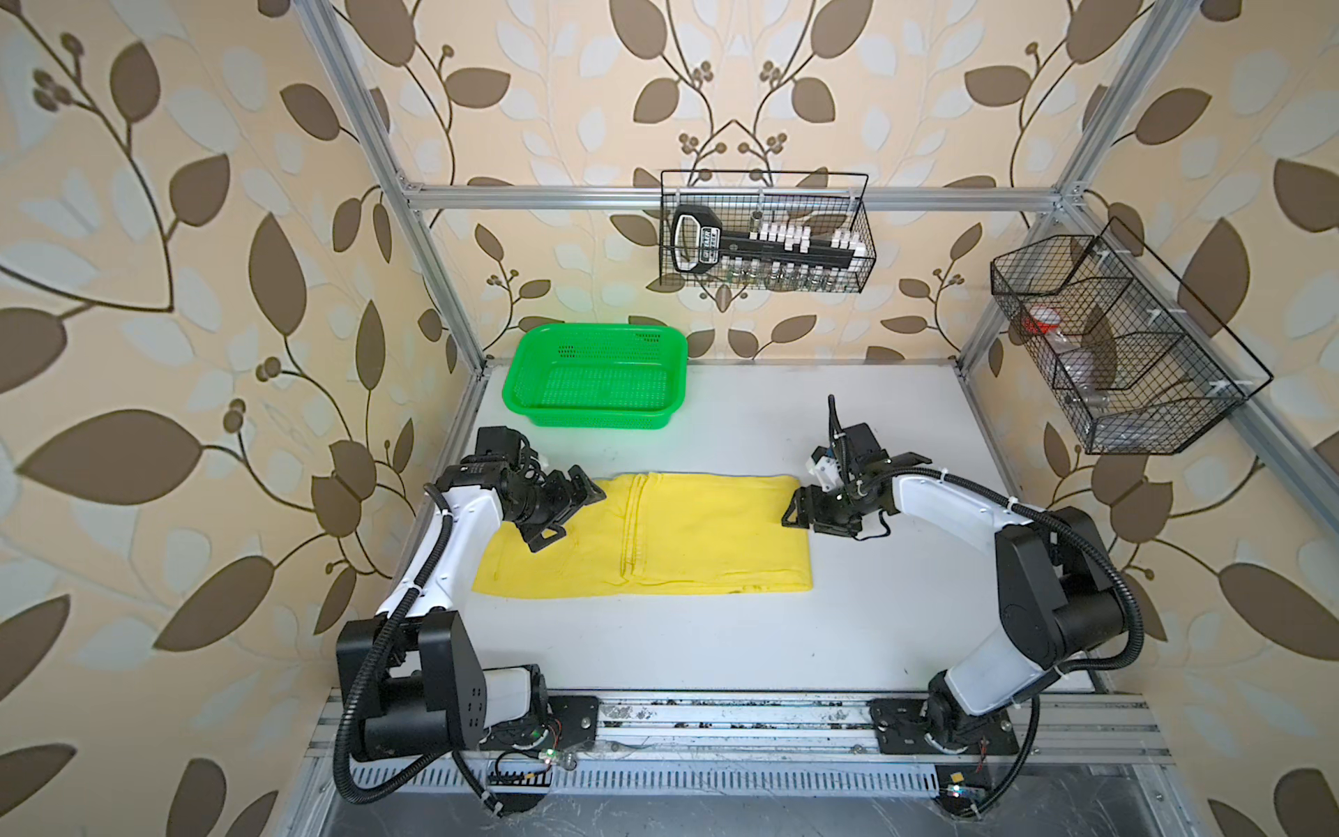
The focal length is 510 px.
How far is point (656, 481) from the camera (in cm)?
98.5
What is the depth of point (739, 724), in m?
0.768
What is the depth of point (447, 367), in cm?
116.0
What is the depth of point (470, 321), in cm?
118.1
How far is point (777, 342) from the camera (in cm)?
123.0
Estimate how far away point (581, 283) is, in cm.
109.3
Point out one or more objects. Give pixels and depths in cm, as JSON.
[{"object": "green plastic basket", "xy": [563, 374], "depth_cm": 120.5}]
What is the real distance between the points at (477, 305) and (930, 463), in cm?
96.9
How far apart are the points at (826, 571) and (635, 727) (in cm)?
39.8
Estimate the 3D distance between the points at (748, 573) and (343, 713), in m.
0.630
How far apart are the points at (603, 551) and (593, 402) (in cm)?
35.8
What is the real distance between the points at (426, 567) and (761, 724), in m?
0.559
